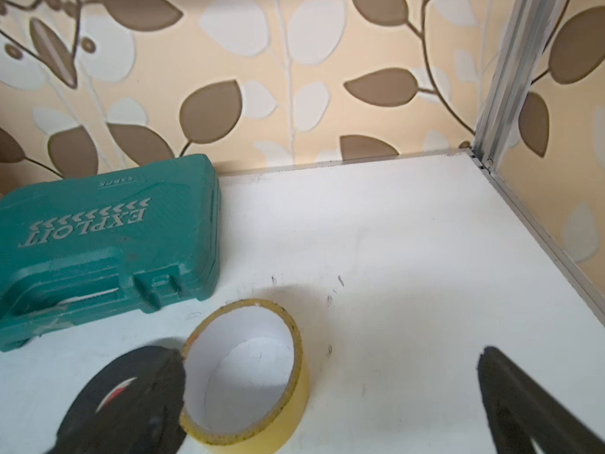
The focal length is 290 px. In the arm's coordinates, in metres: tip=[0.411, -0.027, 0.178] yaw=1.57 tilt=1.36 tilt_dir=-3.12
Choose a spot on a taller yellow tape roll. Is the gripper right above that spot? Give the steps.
Taller yellow tape roll: pixel (246, 320)
Spot straight below the gripper: below the image
Gap right in the image ~ -0.077 m
Gap up in the image ~ 0.093 m
Image right, in the arm's axes = (cos(yaw), sin(yaw)) = (cos(1.57), sin(1.57)) = (0.001, 1.000)
Image up, in the arm's axes = (-sin(yaw), cos(yaw)) = (-1.000, 0.001)
Move = gap right * image right + gap up * image up = -0.077 * (0.001, 1.000) + 0.093 * (-1.000, 0.001) = (-0.093, -0.077) m
New position = tip + move = (0.411, -0.027) + (-0.093, -0.077) = (0.318, -0.104) m
Length of the move = sqrt((-0.093)**2 + (-0.077)**2) = 0.121 m
Lined up (within 0.02 m)? 0.121 >= 0.02, so no
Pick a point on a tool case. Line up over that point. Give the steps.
Tool case: pixel (84, 250)
Spot straight below the gripper: below the image
Gap right in the image ~ -0.248 m
Gap up in the image ~ 0.152 m
Image right, in the arm's axes = (cos(yaw), sin(yaw)) = (cos(1.57), sin(1.57)) = (0.001, 1.000)
Image up, in the arm's axes = (-sin(yaw), cos(yaw)) = (-1.000, 0.001)
Move = gap right * image right + gap up * image up = -0.248 * (0.001, 1.000) + 0.152 * (-1.000, 0.001) = (-0.152, -0.248) m
New position = tip + move = (0.411, -0.027) + (-0.152, -0.248) = (0.259, -0.275) m
Length of the move = sqrt((-0.152)**2 + (-0.248)**2) = 0.291 m
Lined up already (within 0.02 m)? 0.291 >= 0.02, so no
